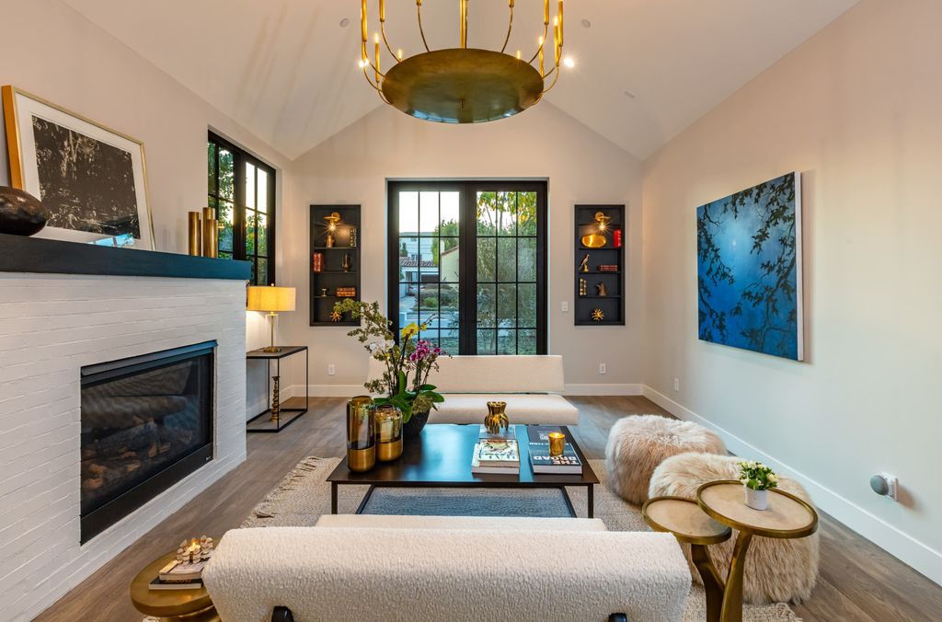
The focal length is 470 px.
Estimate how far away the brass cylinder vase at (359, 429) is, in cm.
210.7
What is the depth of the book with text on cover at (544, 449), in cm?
215.0
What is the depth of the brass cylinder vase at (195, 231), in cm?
295.9
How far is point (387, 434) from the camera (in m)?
2.209
